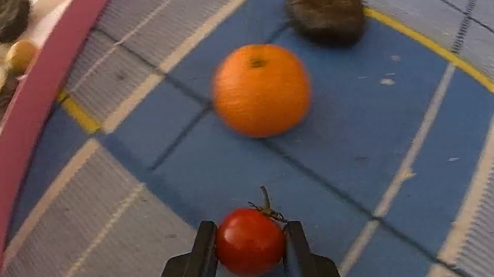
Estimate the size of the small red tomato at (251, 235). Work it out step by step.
Physical size ≈ 2.6 cm
Opposite edges: (232, 211), (276, 265)
Size in pixels = √((276 - 232)² + (265 - 211)²) = 70 px
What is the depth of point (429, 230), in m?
0.122
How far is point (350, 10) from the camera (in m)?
0.149
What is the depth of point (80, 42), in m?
0.175
